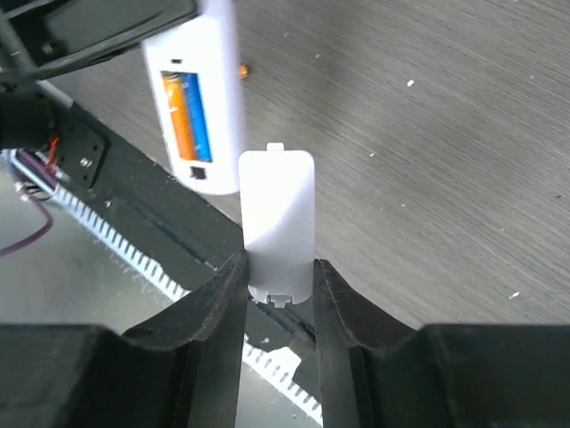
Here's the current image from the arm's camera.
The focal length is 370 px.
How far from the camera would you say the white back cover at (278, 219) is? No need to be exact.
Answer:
Approximately 141 millimeters
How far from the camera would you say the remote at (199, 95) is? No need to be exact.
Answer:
Approximately 167 millimeters
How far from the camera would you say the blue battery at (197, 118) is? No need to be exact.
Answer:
Approximately 173 millimeters
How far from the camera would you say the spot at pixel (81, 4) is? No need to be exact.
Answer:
Approximately 149 millimeters
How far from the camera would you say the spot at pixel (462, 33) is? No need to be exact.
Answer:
Approximately 268 millimeters
